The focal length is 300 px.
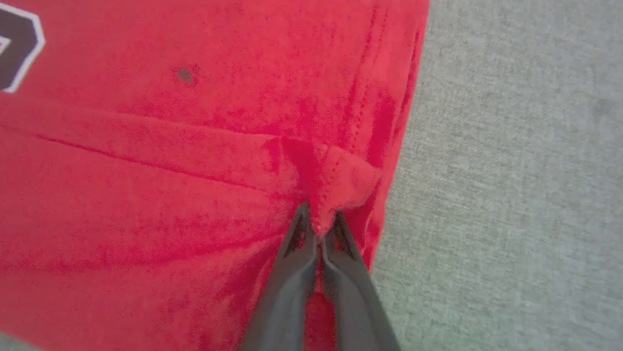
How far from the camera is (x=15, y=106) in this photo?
0.107m

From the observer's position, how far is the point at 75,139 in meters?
0.104

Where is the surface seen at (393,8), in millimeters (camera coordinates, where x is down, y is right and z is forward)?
(-65, 32, 120)

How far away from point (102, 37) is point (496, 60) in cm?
15.3

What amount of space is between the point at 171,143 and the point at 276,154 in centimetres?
3.6

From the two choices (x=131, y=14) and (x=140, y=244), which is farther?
(x=131, y=14)

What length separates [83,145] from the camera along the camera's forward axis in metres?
0.103

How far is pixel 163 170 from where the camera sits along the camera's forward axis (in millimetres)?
101

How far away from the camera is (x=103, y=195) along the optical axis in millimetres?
98

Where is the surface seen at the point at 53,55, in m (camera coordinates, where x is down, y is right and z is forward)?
(-0.047, -0.101, 0.115)

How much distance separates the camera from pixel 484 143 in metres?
0.107

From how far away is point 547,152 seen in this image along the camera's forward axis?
0.351ft

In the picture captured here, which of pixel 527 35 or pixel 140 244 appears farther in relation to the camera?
pixel 527 35

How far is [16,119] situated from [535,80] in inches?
7.59

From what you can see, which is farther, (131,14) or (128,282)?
(131,14)

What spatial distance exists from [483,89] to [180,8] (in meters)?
0.121

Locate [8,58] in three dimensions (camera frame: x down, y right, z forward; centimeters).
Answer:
(-4.7, -12.0, 11.5)

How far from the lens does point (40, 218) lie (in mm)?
96

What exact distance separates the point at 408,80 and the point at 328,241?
6.6 cm

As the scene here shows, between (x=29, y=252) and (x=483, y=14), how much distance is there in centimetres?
18.8

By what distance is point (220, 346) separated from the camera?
8.9 centimetres
